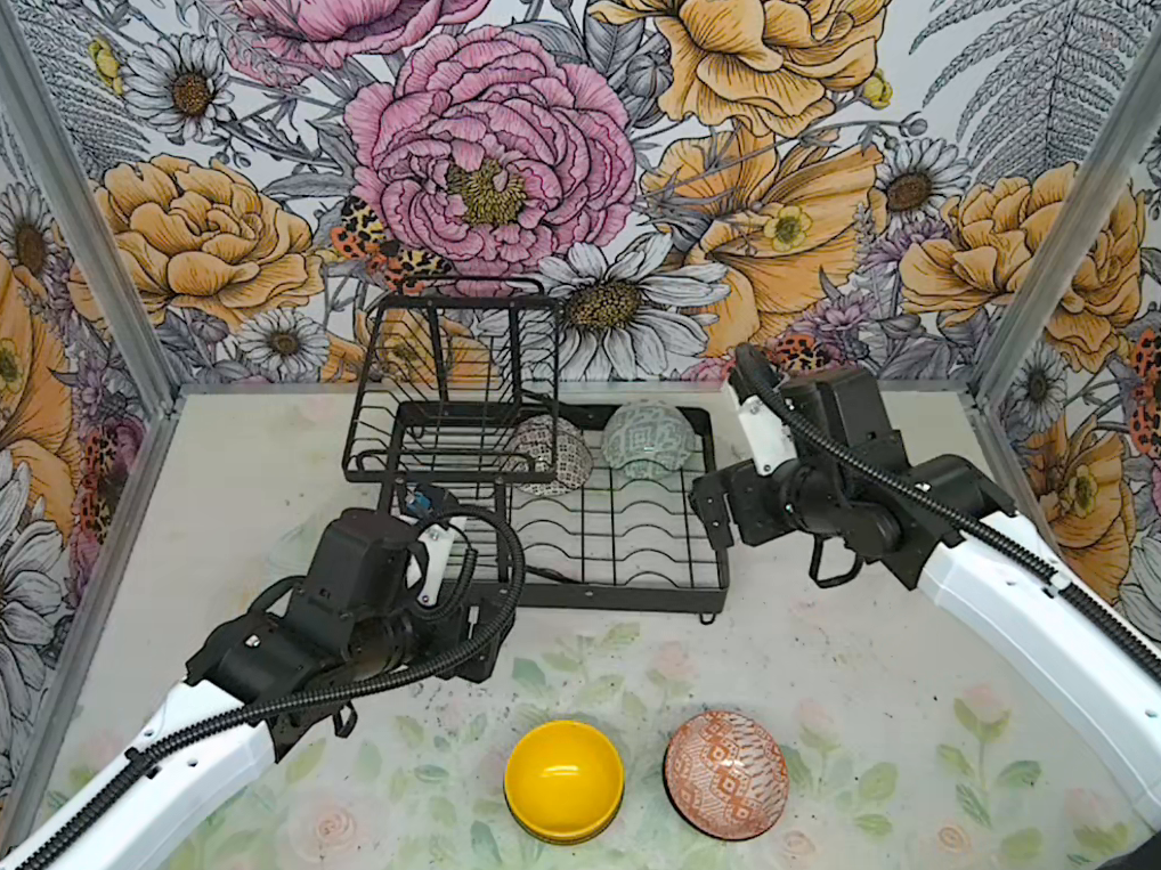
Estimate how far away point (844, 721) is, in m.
0.925
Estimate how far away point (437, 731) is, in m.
0.917
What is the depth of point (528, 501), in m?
1.089
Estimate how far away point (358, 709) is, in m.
0.631
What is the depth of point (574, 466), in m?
1.106
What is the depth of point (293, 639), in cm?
55.2
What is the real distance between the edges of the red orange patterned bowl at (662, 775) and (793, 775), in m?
0.124
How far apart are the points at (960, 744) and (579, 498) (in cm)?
49.8
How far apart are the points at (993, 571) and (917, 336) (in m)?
0.798
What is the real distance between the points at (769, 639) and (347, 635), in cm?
57.4
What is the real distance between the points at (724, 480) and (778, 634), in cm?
34.4
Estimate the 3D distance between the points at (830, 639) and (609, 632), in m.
0.252
